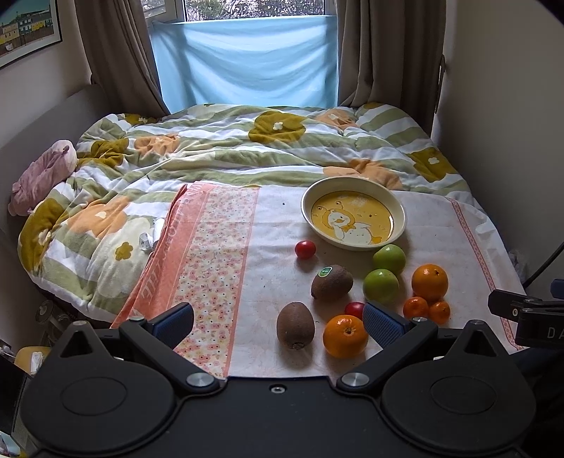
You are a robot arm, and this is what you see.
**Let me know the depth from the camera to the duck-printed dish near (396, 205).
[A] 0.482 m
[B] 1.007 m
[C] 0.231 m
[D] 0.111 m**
A

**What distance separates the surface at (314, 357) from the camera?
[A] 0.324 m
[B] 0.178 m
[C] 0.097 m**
A

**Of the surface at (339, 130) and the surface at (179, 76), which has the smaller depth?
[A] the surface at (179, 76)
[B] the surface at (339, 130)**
B

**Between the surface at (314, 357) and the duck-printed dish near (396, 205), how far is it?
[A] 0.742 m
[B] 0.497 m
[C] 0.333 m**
C

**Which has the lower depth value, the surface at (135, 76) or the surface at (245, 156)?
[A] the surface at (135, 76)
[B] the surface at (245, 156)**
B

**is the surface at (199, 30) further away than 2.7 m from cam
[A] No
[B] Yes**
A

